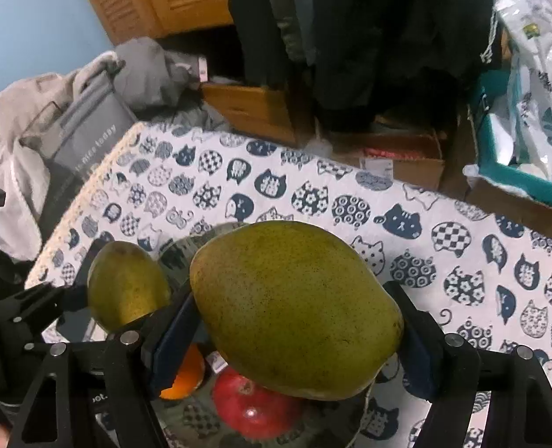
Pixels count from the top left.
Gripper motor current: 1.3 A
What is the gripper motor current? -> 1.3 A
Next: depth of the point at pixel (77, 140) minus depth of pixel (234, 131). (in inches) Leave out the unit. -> -18.7
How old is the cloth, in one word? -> Unknown
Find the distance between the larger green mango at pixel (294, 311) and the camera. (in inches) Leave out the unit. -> 3.0
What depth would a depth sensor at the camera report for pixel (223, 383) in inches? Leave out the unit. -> 6.8
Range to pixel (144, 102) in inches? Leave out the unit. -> 24.3
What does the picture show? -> A black gripper holds a large green fruit above a plate of other fruit, on a cloth printed with patterned cat faces.
